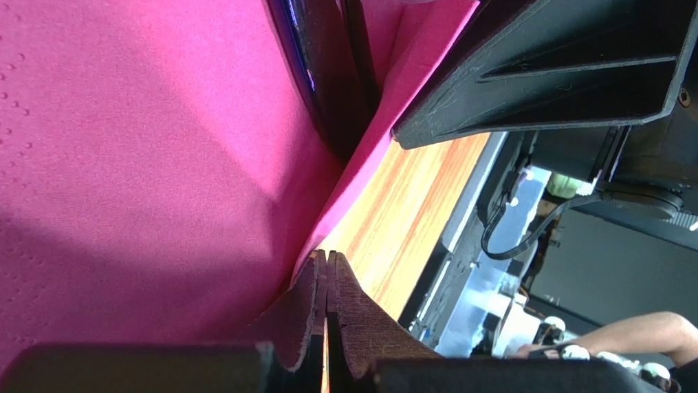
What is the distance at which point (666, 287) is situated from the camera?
383.8cm

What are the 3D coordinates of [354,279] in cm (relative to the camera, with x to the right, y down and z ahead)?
(0.1, 2.1, 11.5)

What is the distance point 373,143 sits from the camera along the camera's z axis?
0.434 feet

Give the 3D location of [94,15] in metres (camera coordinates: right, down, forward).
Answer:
(-0.036, -0.025, 0.061)

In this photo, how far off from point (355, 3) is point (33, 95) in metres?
0.078

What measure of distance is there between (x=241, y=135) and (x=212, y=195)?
1.4 centimetres

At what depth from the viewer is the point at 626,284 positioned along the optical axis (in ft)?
12.902

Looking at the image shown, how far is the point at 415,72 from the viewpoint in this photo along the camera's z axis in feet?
0.417

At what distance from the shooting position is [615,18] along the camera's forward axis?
12.0 cm

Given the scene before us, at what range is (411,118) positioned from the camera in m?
0.144

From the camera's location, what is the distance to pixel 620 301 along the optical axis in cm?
390.6

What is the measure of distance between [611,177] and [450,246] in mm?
143

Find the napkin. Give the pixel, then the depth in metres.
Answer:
(89, 138), 0.066 metres

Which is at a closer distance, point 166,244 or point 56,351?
point 56,351

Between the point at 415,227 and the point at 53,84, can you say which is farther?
the point at 415,227

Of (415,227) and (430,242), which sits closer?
(415,227)

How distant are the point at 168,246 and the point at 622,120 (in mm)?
131

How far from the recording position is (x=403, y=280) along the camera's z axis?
10.32 inches

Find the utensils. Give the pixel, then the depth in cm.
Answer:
[311,46], 10.2 cm
